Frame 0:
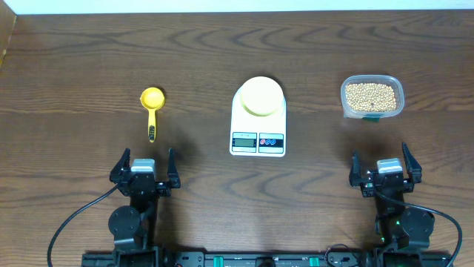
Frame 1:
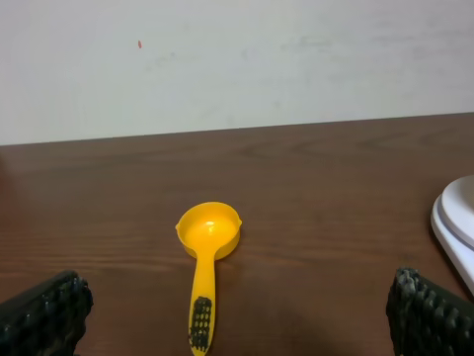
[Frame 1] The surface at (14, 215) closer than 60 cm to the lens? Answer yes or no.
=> yes
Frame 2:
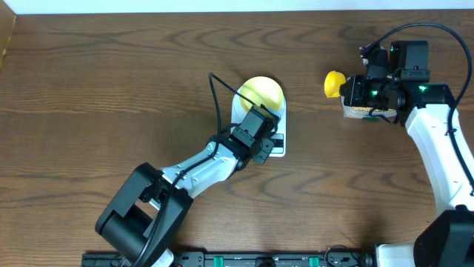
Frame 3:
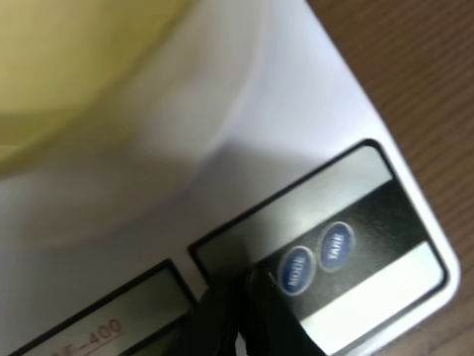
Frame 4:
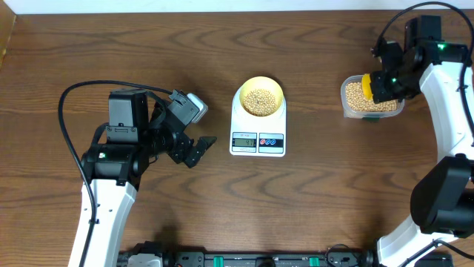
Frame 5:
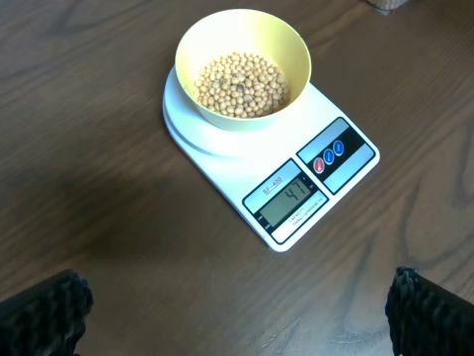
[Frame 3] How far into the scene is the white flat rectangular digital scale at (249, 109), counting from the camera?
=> 9.7 cm
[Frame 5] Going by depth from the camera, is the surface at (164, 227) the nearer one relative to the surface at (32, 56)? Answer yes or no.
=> yes
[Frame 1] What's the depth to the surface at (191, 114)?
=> 60.8 cm
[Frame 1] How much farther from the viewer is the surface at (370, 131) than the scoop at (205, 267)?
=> 24.6 cm
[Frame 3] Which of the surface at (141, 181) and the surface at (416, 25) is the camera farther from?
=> the surface at (416, 25)
